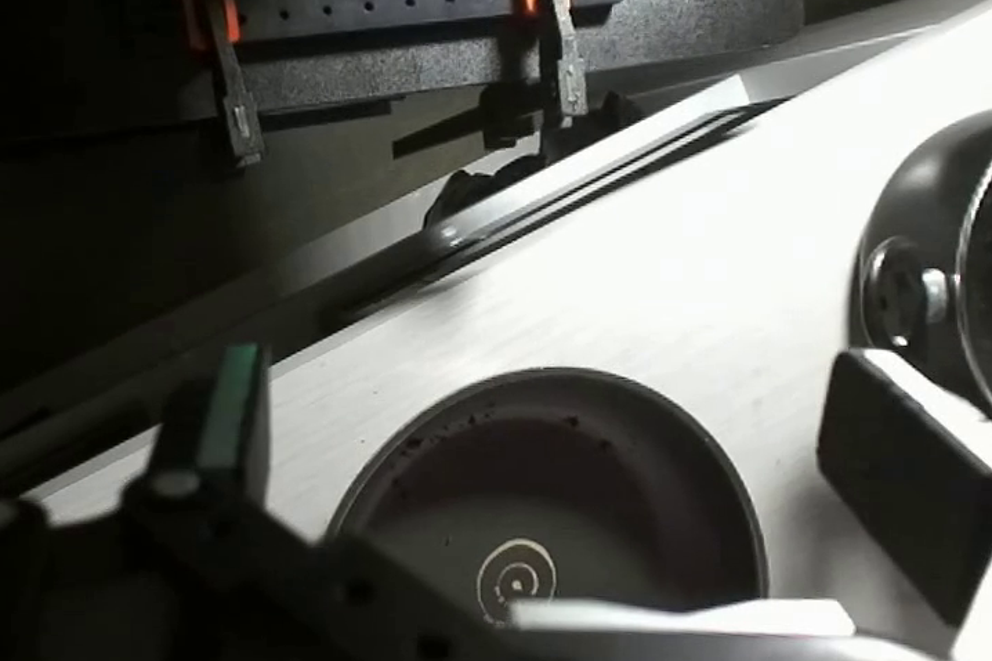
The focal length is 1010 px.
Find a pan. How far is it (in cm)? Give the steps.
Position in the image: (640, 519)
Opposite edges: (339, 504), (737, 483)
Apparent size = sqrt((737 - 339)**2 + (504 - 483)**2) = 399 px
True size ~ 24.9 cm
Depth = focal length * true size / apparent size = 1010 * 24.9 / 399 = 63.0 cm
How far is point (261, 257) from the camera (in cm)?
157.3
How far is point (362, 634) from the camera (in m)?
0.09
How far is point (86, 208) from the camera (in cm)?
151.8
